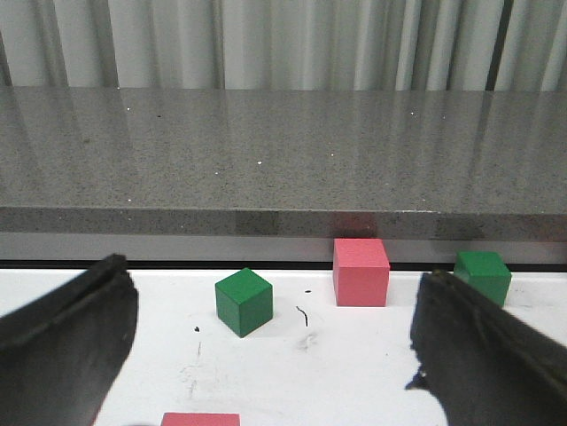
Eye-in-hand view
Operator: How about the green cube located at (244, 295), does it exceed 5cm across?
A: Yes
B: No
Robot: A
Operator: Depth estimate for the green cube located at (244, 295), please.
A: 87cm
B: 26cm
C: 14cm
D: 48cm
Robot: D
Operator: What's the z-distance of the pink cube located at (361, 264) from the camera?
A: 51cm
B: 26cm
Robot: A
